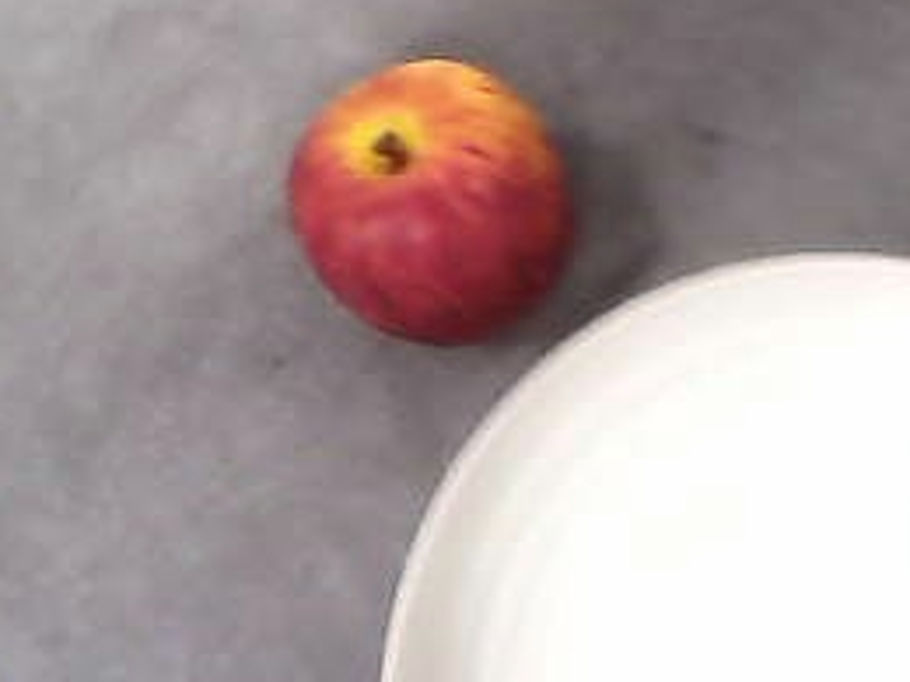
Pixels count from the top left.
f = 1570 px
Operator: Distance, the apple at pixel (425,173) to the plate at pixel (680,662) (cm)? Just the number.
Robot: 13.1
Operator: Grasp planning: width of the apple (cm)? Just the number.
Robot: 7.0
Operator: What distance separates the apple from the camera (cm)? Just the number.
Robot: 39.7
Operator: How much distance separates the camera from the plate at pixel (680,662) (cm)? Just the number.
Robot: 36.7
